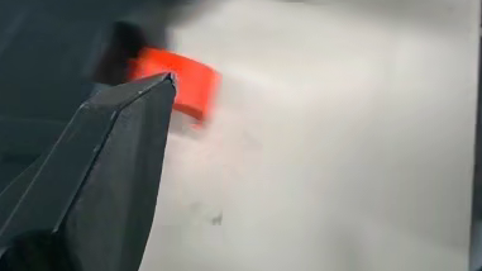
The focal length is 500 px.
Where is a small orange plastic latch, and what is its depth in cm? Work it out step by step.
Position in the image: (195, 79)
Endpoints: (137, 56), (212, 100)
Apparent size = sqrt((212 - 137)^2 + (100 - 56)^2) = 87 px
Real size: about 4.5 cm
Depth = focal length * real size / apparent size = 500 * 4.5 / 87 = 25.9 cm
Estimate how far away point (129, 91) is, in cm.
8.7
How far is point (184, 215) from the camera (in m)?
0.220
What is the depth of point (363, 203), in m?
0.236
